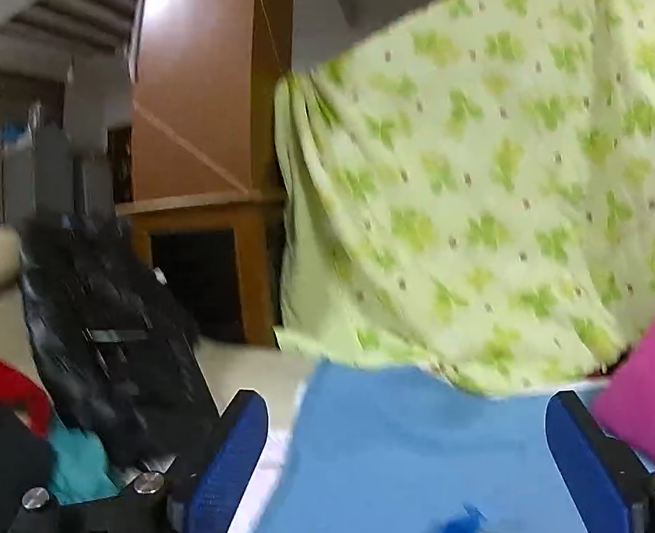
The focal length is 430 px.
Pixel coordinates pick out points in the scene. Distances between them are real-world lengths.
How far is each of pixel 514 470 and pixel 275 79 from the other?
1156mm

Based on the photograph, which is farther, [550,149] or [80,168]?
[80,168]

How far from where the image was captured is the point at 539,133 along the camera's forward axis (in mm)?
1038

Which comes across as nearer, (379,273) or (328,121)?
(379,273)

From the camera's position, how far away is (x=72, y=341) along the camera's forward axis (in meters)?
0.622

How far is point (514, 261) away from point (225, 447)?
1108 millimetres

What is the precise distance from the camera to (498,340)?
0.972 metres

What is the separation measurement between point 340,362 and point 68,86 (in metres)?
4.600

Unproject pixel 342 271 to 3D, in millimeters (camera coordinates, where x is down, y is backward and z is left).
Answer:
(14, -1181, -42)

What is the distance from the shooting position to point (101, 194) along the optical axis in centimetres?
430.1

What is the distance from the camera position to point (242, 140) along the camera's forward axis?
103.2 cm

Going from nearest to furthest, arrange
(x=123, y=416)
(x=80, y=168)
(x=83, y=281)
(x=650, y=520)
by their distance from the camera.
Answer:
1. (x=650, y=520)
2. (x=123, y=416)
3. (x=83, y=281)
4. (x=80, y=168)

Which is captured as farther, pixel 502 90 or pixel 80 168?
pixel 80 168

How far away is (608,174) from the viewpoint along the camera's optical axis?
2.946ft

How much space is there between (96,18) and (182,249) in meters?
3.805

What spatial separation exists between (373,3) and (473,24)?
330.8 cm

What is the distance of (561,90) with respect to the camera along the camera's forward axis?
1.009 metres

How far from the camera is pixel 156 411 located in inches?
25.08

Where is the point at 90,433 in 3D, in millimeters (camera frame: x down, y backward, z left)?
(242, -544, 372)

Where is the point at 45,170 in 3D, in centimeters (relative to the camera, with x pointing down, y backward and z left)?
(-91.8, -338.5, 275.5)

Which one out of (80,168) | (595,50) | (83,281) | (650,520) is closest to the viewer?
(650,520)

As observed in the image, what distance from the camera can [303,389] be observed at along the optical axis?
2.692 feet

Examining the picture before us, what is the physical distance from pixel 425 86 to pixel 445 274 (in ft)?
1.750
